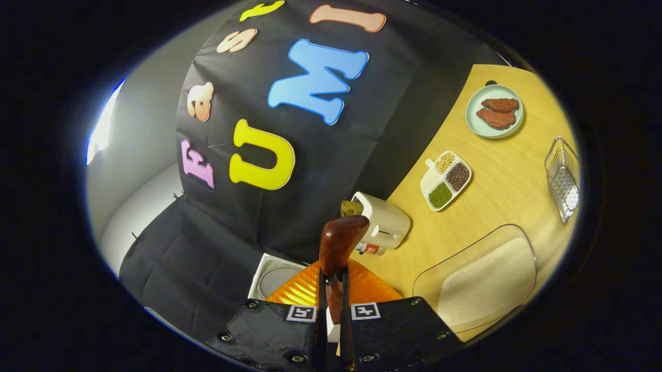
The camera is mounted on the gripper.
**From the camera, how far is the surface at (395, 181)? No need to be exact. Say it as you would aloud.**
Sixty-five centimetres.

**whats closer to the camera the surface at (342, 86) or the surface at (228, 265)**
The surface at (342, 86).

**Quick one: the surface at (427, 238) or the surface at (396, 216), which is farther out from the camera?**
The surface at (396, 216).

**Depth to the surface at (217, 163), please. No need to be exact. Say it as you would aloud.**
Seventy-seven centimetres.

